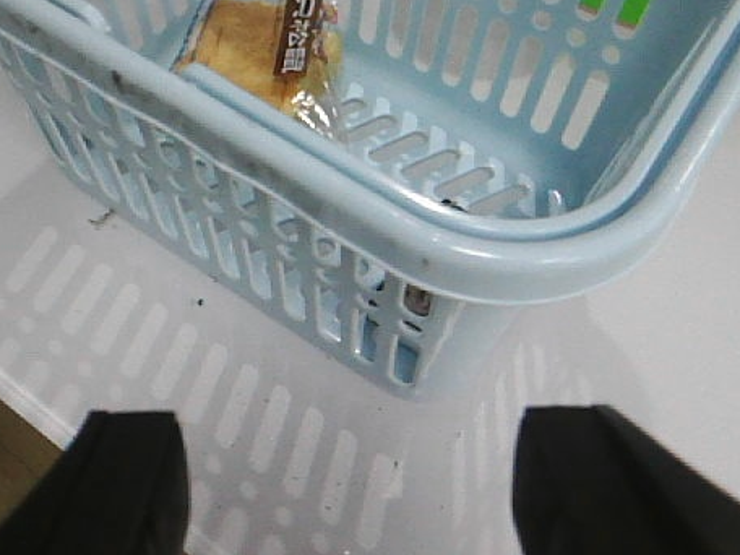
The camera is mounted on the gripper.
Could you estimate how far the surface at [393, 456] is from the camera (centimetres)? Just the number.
37.3
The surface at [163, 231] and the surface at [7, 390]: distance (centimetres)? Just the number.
10.4
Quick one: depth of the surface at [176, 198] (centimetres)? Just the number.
34.6
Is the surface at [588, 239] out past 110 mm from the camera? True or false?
True.
